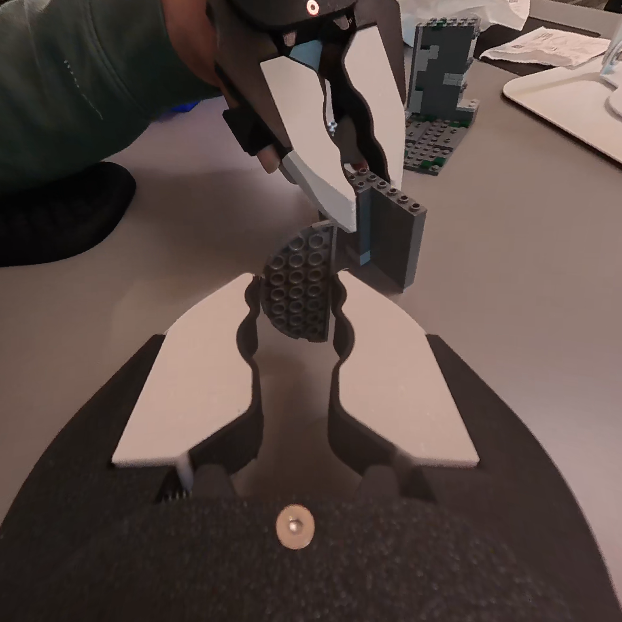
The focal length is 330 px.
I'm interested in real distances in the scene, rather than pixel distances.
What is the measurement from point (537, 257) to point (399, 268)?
0.303 ft

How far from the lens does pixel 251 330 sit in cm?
10.2

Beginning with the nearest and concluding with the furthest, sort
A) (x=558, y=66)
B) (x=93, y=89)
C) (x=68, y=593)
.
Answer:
(x=68, y=593) < (x=93, y=89) < (x=558, y=66)

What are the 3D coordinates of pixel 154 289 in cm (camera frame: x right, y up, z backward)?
(-11.5, 1.6, -23.0)

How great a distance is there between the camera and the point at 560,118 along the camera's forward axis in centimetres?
28.8

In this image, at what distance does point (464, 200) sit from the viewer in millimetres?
249

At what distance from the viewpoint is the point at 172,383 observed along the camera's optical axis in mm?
77

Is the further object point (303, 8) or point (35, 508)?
point (303, 8)

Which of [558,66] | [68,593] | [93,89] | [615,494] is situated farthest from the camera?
[558,66]

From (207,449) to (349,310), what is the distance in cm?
5.9

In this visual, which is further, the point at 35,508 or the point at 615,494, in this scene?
the point at 615,494

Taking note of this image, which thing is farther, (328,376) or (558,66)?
(558,66)

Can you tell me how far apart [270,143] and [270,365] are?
12.3 centimetres

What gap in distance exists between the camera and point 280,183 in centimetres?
28.8

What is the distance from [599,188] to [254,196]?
259 millimetres

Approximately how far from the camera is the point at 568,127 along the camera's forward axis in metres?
0.278

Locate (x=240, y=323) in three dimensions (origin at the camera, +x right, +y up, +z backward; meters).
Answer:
(-0.022, -0.004, -0.097)

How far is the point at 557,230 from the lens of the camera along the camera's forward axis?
0.222 m

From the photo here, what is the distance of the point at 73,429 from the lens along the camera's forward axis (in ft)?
0.217

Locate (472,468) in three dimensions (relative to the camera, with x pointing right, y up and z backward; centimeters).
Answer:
(3.0, -3.0, -6.4)

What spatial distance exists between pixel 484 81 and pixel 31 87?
415 millimetres

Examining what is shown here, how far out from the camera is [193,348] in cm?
8.7

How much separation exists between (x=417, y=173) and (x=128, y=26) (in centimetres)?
22.5
